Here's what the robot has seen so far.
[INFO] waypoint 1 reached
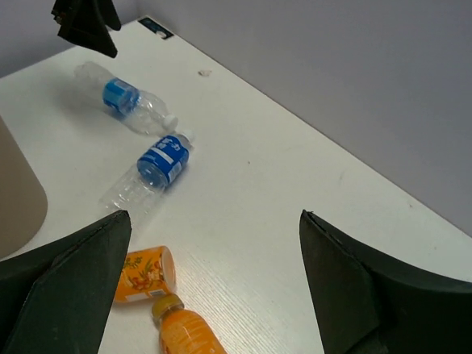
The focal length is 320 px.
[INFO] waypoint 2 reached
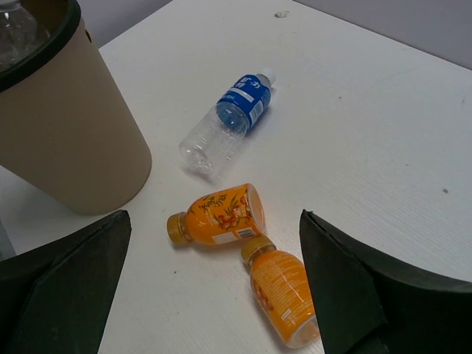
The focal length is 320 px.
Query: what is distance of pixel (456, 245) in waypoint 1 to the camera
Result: Somewhere near 543 mm.
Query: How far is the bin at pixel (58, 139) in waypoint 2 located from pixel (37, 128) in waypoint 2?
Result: approx 26 mm
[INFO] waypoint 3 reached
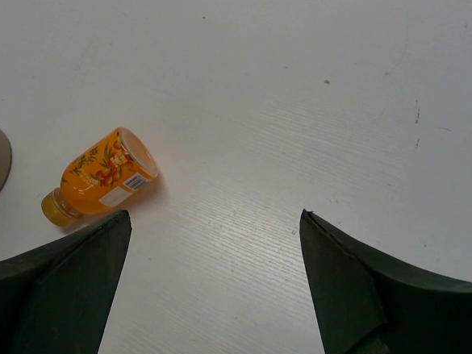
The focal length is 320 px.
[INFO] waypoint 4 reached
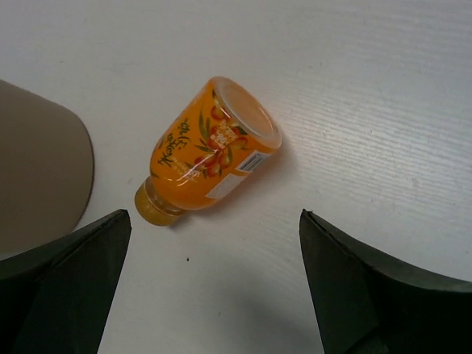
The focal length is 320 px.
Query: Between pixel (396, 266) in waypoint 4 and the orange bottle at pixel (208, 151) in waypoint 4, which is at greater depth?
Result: The orange bottle at pixel (208, 151) in waypoint 4 is deeper.
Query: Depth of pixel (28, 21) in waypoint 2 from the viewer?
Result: About 304 mm.
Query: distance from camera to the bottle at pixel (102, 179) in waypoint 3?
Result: About 299 mm from the camera.
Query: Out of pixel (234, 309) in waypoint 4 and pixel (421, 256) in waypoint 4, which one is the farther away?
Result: It's pixel (234, 309) in waypoint 4.
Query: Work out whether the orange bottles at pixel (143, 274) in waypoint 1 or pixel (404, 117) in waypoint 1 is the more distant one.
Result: It's pixel (404, 117) in waypoint 1.
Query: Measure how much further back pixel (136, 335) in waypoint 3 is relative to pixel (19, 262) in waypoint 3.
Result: Close to 214 mm.
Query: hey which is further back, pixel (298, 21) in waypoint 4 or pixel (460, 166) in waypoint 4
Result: Pixel (298, 21) in waypoint 4, I'd say.
